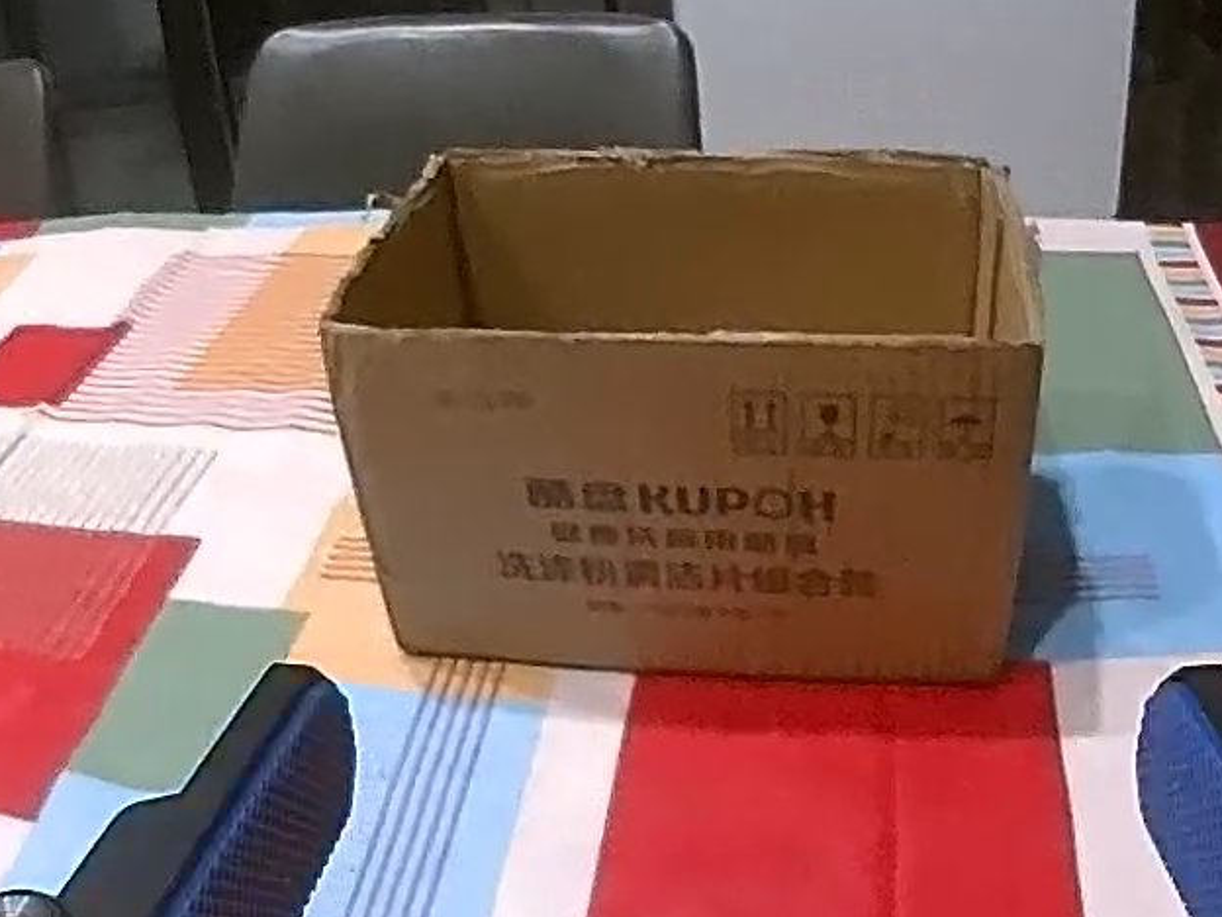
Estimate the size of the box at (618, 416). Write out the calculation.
Physical size ≈ 22.5 cm
Endpoints: (337, 416), (1033, 416)
Size in the image = 1033 − 337 = 696 px
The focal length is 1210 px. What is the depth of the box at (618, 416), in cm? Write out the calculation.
Depth = focal length × physical size ÷ size in the image = 1210 × 22.5 ÷ 696 = 39.1 cm
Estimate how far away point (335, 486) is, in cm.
54.8
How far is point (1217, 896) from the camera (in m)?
0.097
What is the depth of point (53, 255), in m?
0.792
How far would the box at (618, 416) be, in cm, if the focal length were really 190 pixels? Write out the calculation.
Depth = focal length × physical size ÷ size in the image = 190 × 22.5 ÷ 696 = 6.1 cm
